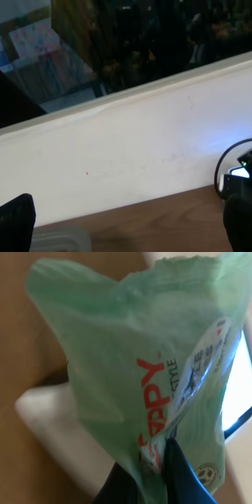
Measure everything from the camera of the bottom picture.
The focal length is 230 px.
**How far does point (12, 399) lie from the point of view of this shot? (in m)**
0.138 meters

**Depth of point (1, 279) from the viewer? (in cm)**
13.2 centimeters

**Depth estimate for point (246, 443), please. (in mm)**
237 millimeters

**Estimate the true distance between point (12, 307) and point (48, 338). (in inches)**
1.0 inches

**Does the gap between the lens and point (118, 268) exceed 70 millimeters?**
Yes

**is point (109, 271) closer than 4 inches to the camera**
No

